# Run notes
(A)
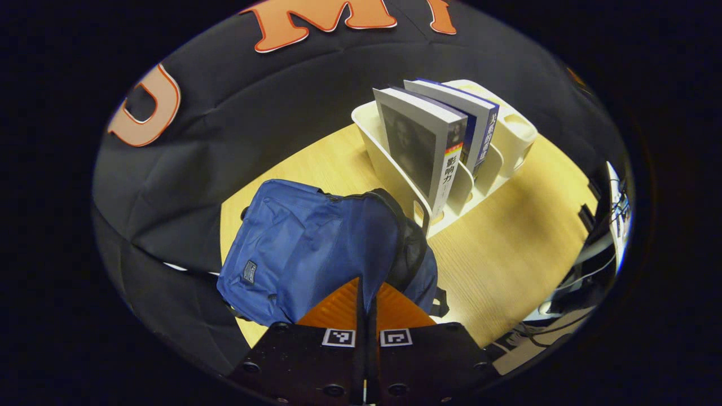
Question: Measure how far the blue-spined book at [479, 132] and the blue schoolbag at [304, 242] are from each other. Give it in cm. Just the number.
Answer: 34.6

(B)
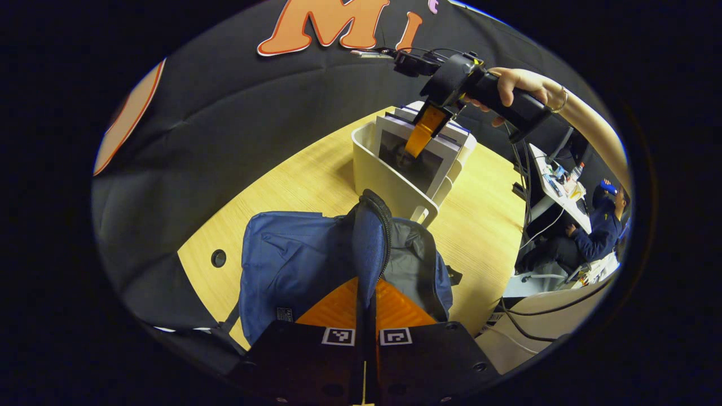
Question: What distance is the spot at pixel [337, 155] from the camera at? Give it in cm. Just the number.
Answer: 57.5

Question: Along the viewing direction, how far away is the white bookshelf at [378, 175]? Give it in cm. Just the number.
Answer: 36.5

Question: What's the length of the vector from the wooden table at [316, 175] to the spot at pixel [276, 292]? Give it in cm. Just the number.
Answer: 39.1

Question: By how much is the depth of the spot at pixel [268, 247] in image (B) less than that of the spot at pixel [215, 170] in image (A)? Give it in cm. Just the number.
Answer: 14.1

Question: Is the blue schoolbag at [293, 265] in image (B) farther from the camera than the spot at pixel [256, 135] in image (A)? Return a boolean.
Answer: False

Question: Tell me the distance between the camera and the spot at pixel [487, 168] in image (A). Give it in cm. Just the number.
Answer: 27.7

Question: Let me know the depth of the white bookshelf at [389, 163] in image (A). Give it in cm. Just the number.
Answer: 26.7

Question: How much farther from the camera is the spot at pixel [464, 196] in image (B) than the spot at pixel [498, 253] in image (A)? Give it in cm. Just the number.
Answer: 22.5

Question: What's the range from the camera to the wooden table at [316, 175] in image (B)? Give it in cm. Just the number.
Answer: 53.0

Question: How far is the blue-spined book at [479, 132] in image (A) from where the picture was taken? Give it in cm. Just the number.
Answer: 19.0

